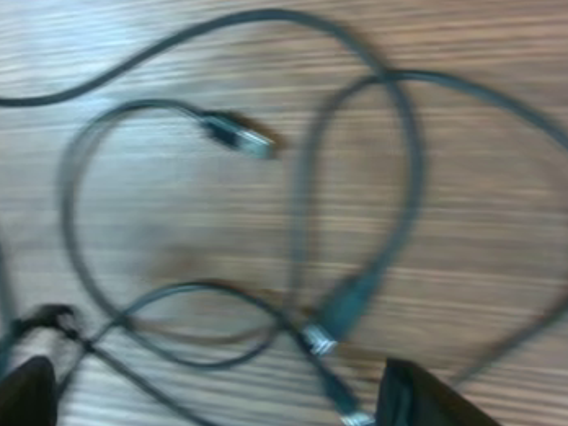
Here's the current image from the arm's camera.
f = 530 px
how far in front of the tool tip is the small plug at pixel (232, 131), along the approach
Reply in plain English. Only counting the approach direction, the small plug at pixel (232, 131) is forward of the fingertip plane by 5.9 in.
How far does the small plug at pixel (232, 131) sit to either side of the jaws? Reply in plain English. The left-right offset of the small plug at pixel (232, 131) with respect to the end effector is 0.1 in to the right.
